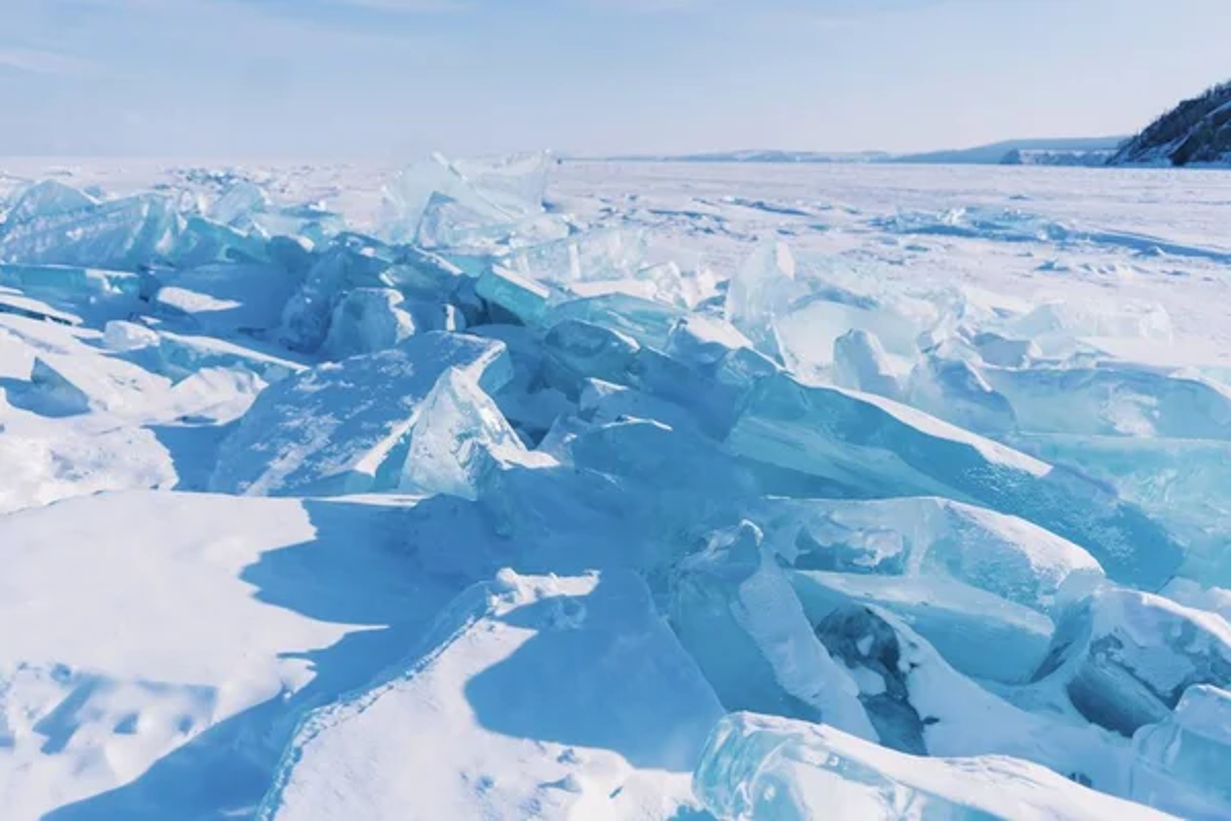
The spot at column 1195, row 666 from the ice shard seen at column 944, row 468, distance? Report lengths in m. Round it. Tell me briefly.
Roughly 1.0 m.

Where along the depth axis is the ice shard seen at column 944, row 468, counting from the camera? Report lengths in m. Round it. Tell me briefly.
Close to 3.8 m.

Is the spot at column 1195, row 666 further away from the camera than the spot at column 1145, row 413? Reply YES or NO.
NO.

